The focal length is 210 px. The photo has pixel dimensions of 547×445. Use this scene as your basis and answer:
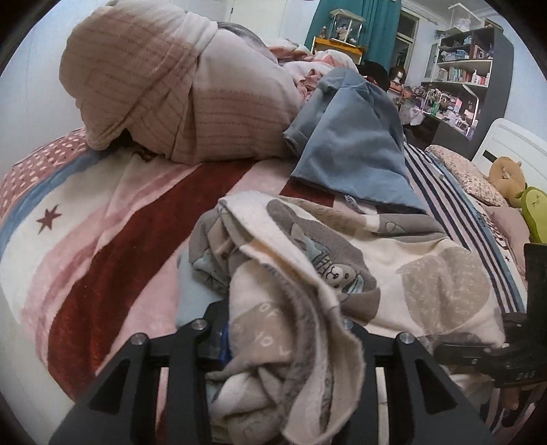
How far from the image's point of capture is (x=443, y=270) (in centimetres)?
13.0

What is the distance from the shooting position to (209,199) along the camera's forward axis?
0.241 m

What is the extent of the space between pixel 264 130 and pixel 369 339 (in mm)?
289

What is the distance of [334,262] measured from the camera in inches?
4.86

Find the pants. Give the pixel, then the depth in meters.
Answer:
(342, 260), 0.128 meters

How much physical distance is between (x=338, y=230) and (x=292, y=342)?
0.444 ft

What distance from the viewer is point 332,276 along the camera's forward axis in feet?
0.386

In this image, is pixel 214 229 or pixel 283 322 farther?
pixel 214 229

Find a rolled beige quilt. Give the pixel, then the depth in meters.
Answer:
(171, 85), 0.193 meters

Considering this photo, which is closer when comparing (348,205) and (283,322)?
(283,322)

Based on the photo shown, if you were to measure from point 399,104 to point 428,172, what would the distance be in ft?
6.983

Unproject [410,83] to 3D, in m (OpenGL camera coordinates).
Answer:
(1.881, 1.987, -1.837)

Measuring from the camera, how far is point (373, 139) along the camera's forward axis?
0.298m

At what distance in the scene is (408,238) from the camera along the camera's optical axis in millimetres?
174

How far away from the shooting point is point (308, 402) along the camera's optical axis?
5.1cm

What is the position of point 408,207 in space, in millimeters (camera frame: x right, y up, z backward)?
(245, 40, -314)

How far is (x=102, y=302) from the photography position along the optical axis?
0.122m

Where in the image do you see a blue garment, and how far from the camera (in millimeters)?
[348, 147], 277 millimeters

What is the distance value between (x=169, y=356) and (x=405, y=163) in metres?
0.852

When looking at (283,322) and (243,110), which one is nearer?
(283,322)
